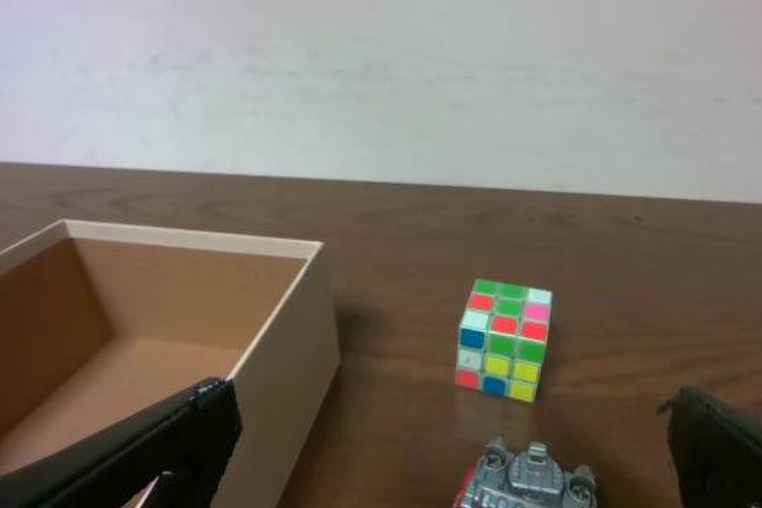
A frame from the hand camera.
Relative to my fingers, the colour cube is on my right.
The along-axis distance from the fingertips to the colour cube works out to 16.7 cm.
